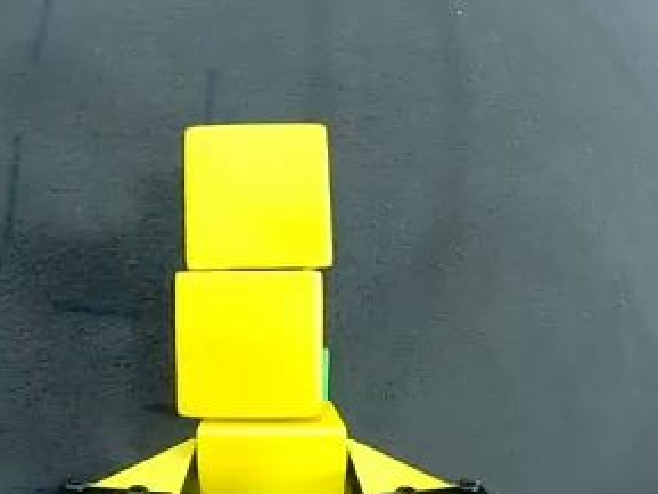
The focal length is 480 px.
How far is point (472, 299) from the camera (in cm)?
19.0
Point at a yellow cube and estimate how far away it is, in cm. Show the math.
Position in the image: (256, 180)
Opposite edges: (184, 198), (328, 195)
Span in the image = √((328 - 184)² + (198 - 195)²) = 144 px
Real span ≈ 3.0 cm
Depth = focal length × real span / span in the image = 480 × 3.0 / 144 = 10.0 cm
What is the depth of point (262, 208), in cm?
9.9
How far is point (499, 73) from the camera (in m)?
0.20
